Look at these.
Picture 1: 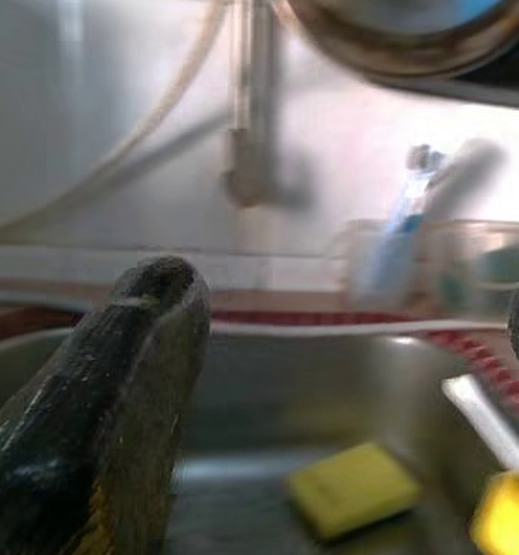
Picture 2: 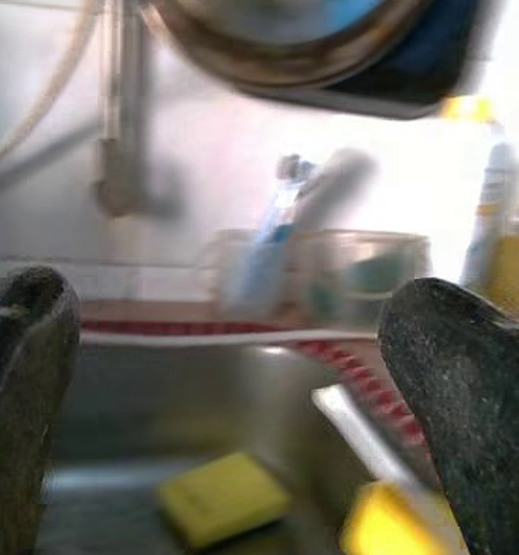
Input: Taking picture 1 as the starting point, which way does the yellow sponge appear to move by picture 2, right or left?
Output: left
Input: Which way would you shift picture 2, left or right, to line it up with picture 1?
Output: right
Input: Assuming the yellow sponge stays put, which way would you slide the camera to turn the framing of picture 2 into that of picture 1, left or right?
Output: left
